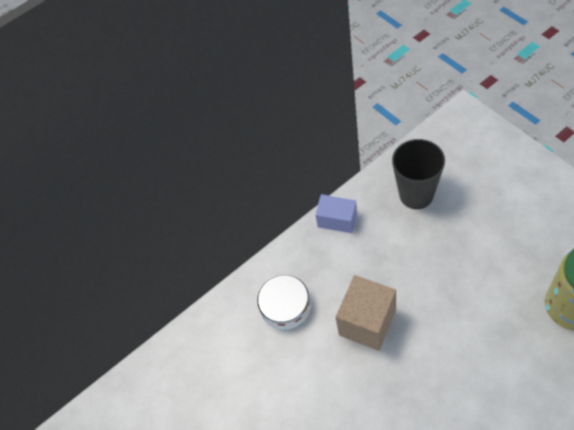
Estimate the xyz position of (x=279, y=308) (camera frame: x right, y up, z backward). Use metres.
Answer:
(-0.012, -0.149, -1.052)

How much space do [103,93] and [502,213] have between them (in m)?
0.717

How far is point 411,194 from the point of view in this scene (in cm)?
109.9

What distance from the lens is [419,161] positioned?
3.717 feet

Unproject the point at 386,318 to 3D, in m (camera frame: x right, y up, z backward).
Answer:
(0.148, -0.155, -0.985)

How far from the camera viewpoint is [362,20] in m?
2.579

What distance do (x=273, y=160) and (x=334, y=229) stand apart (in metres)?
0.532

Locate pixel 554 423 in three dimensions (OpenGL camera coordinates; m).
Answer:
(0.384, -0.299, -0.939)

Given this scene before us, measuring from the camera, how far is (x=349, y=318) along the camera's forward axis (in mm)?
978

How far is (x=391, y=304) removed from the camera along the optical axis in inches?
38.99

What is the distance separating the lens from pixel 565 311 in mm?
960

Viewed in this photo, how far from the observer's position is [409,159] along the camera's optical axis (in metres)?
1.127

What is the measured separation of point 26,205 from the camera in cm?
120.8

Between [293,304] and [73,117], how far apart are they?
49.6 centimetres

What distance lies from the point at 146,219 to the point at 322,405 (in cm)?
64.9

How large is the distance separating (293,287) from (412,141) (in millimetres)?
311

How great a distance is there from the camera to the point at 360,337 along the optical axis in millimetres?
1010

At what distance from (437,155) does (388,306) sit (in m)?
0.279
